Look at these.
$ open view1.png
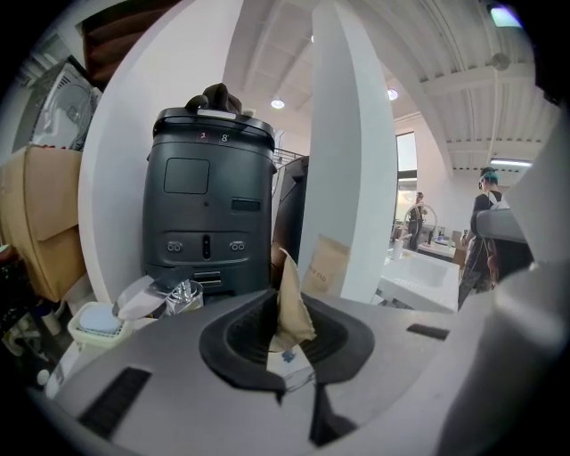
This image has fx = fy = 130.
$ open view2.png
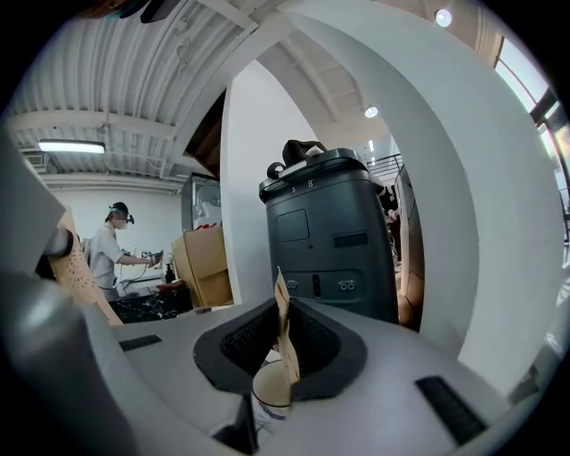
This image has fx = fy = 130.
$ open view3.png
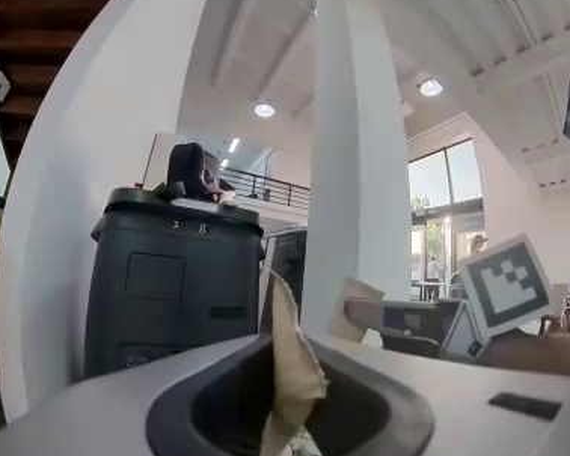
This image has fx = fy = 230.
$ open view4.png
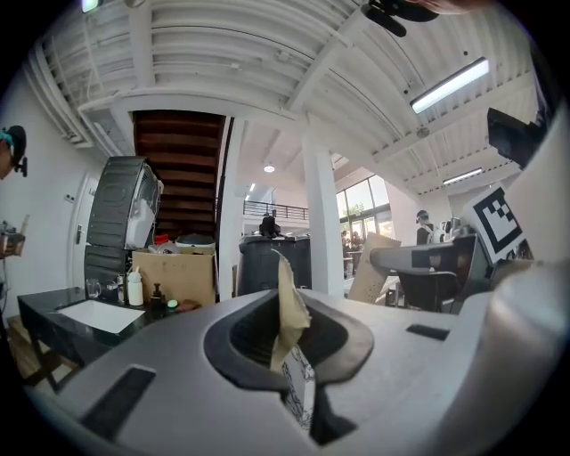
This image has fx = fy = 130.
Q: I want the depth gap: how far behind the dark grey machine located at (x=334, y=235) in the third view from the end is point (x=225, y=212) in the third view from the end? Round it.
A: 27 centimetres
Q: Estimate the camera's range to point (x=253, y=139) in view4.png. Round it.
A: 522 centimetres
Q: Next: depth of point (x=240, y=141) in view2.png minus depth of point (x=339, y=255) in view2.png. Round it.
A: 37 centimetres
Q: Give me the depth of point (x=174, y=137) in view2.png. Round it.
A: 129 centimetres
